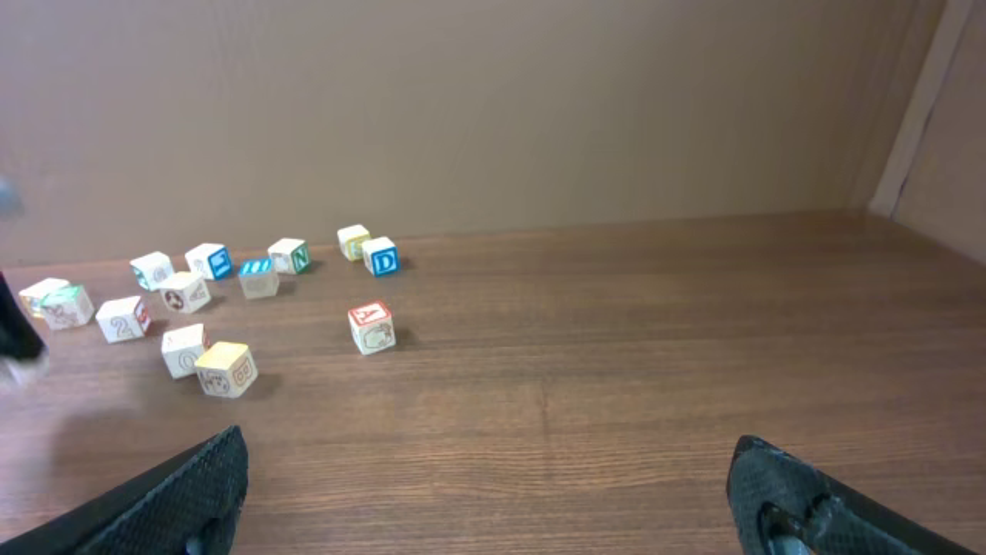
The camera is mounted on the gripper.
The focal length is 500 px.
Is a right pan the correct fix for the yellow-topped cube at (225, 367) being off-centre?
No.
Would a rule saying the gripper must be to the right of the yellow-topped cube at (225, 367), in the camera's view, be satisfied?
Yes.
